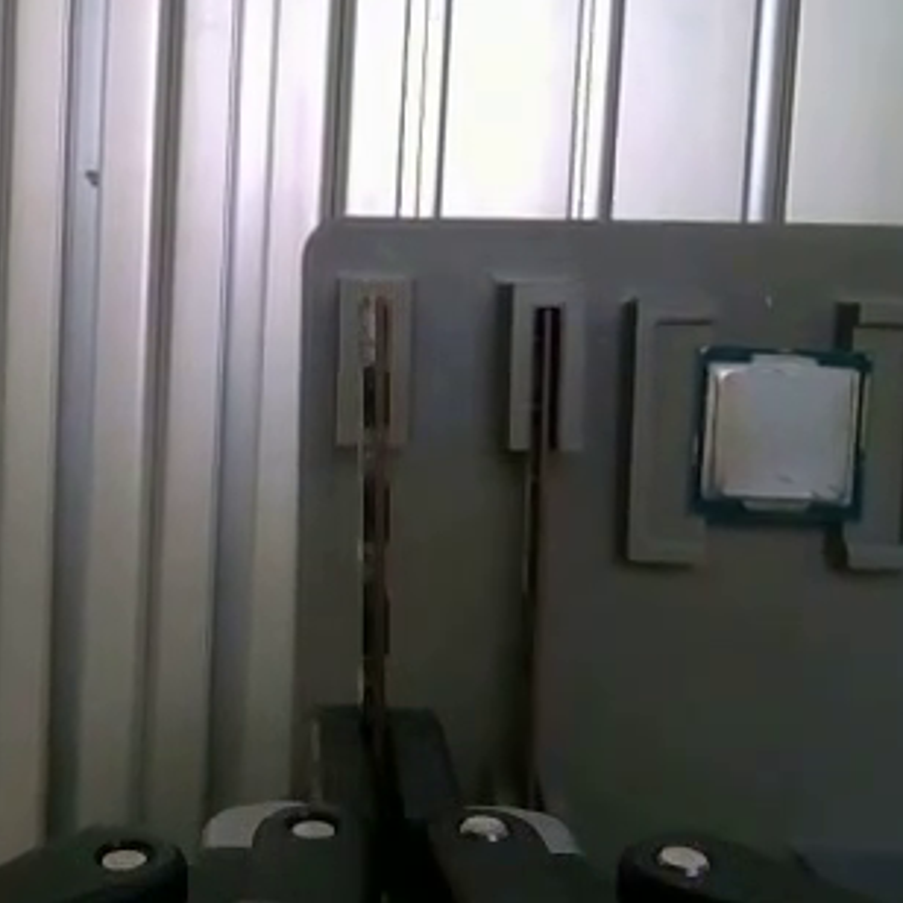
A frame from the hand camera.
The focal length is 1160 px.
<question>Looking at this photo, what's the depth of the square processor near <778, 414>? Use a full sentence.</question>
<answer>From the viewpoint of this photo, the square processor near <778, 414> is 0.247m away.</answer>
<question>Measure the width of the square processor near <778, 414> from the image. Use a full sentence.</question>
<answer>From the image, the width of the square processor near <778, 414> is estimated at 0.035m.</answer>
